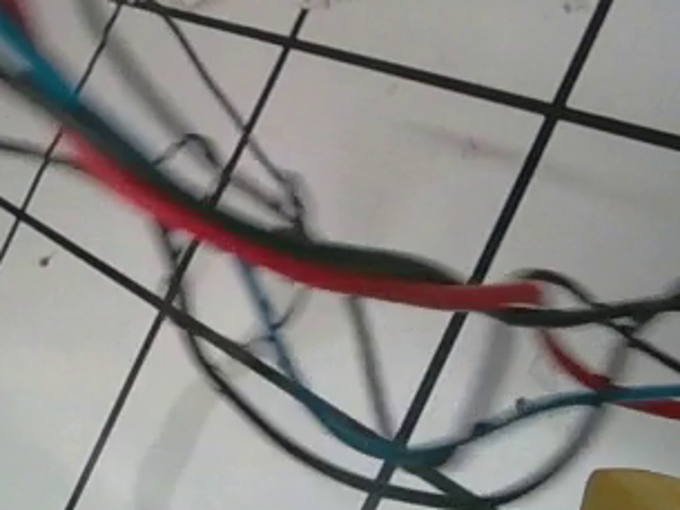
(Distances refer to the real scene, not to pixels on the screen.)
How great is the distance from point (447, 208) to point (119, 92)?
0.156m

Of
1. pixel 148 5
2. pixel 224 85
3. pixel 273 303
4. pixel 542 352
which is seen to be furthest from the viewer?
pixel 148 5

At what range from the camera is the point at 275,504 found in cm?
25.5

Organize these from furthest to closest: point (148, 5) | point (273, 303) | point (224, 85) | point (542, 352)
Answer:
point (148, 5), point (224, 85), point (273, 303), point (542, 352)

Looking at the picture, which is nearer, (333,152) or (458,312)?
(458,312)

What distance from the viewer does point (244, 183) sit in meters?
0.293

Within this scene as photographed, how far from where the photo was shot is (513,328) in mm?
232

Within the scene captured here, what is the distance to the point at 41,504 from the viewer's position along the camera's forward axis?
30.5 centimetres

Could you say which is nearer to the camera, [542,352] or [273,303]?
[542,352]

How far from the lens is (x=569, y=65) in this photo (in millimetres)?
242

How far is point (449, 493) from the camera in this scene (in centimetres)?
23.0

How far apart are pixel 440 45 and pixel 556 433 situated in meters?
0.116

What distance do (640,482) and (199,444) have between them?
0.202 meters

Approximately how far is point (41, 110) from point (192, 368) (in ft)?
0.494

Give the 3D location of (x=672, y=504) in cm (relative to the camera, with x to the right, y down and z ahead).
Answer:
(3.0, 2.3, 8.6)

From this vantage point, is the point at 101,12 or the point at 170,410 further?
the point at 101,12

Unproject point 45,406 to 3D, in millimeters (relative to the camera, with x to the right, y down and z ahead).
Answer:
(-108, 56, 317)

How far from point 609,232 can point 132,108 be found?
18.9 centimetres

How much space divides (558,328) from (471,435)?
34mm

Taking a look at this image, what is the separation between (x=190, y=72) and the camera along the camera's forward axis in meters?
0.322

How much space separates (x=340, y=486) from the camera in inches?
9.68

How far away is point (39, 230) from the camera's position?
1.135 ft

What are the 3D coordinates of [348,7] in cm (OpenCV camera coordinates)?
(0.3, -8.1, 28.8)
